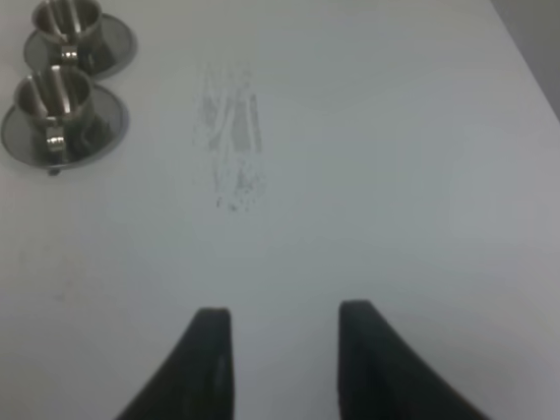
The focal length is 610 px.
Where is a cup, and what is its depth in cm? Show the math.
Position in the image: (66, 18)
Opposite edges: (40, 33), (102, 31)
Size in the image = √((102 − 40)² + (33 − 31)²) = 62 px
True size ≈ 5.0 cm
Depth = focal length × true size / size in the image = 610 × 5.0 / 62 = 49.2 cm
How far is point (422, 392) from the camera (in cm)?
8.4
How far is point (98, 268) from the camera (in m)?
0.411
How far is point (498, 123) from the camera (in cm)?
50.1
